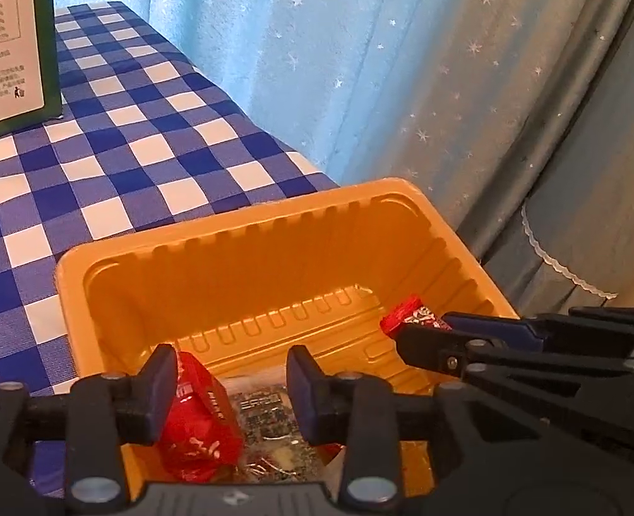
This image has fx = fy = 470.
distant one of the spot at [582, 75], the spot at [395, 150]: the spot at [395, 150]
the spot at [553, 6] depth value: 77.5 centimeters
depth excess of the spot at [439, 239] over the spot at [367, 432]: 18.9 centimeters
